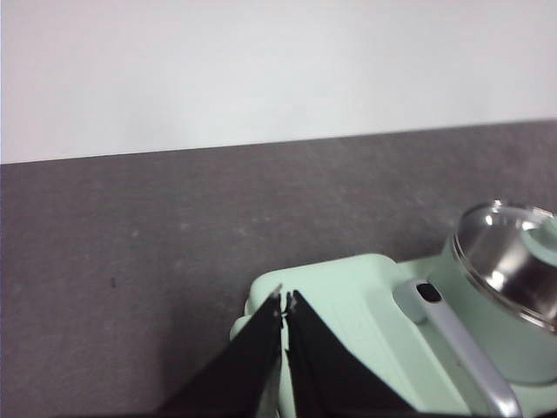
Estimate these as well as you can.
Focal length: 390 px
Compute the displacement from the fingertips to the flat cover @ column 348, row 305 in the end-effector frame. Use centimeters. Right by 5.9 cm / down by 14.5 cm / forward by 21.4 cm
